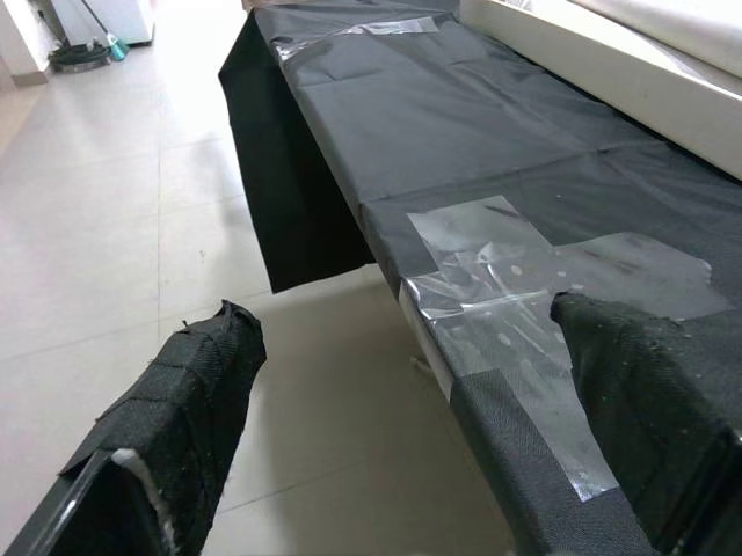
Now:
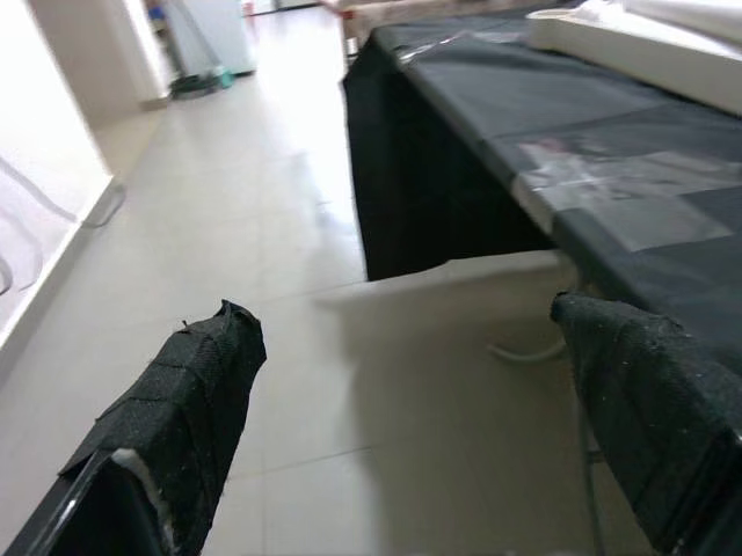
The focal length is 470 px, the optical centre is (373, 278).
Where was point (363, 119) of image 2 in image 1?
[252, 119]
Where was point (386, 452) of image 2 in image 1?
[304, 494]
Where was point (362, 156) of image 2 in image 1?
[255, 161]
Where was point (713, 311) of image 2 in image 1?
out of view
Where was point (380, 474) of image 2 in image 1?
[298, 522]
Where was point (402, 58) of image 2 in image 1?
[281, 54]
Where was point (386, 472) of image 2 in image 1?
[304, 518]
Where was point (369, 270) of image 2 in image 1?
[277, 285]
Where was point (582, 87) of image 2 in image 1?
[497, 111]
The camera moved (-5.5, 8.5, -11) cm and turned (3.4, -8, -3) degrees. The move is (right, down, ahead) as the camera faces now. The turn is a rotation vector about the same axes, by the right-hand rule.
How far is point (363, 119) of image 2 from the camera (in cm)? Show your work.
Match in image 1: (252, 119)
Lens distortion: small
Without the rotation = (252, 119) rotated by (-3.4, 8, 3) degrees = (329, 149)
Parallax in x = 329 - 363 = -34 px
Pixels from centre = 329 - 373 = -44 px
Depth = (focal length · move right - pixels from centre · move ahead) / parallax = (470 · (-5.5) - (-44) · (-11)) / (-34) = (-2585 - 484) / (-34) = -3069 / (-34) = 90.3 cm
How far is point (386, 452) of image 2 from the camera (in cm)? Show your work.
Match in image 1: (304, 494)
Lens distortion: small
Without the rotation = (304, 494) rotated by (-3.4, 8, 3) degrees = (357, 524)
Parallax in y = 524 - 452 = 72 px
Pixels from centre = 524 - 278 = 246 px
Depth = (focal length · move down - pixels from centre · move ahead) / parallax = (470 · 8.5 - 246 · (-11)) / 72 = (3995 - (-2706)) / 72 = 6701 / 72 = 93.1 cm
